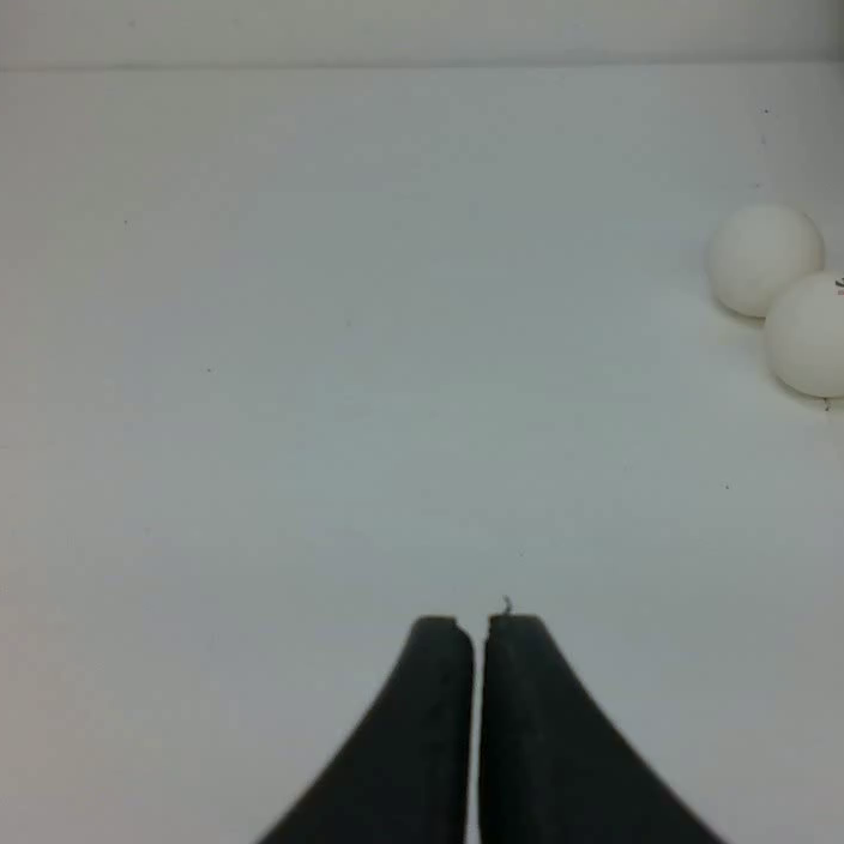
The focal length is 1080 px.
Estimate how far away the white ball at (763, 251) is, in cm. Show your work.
Actual size ≈ 3.9 cm
Edge pixels: (713, 293), (806, 217)
Size in the image = √((806 − 713)² + (293 − 217)²) = 120 px
Depth = focal length × actual size ÷ size in the image = 1080 × 3.9 ÷ 120 = 35.1 cm
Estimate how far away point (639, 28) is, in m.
0.536
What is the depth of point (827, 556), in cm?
30.4
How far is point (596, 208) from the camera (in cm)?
43.9
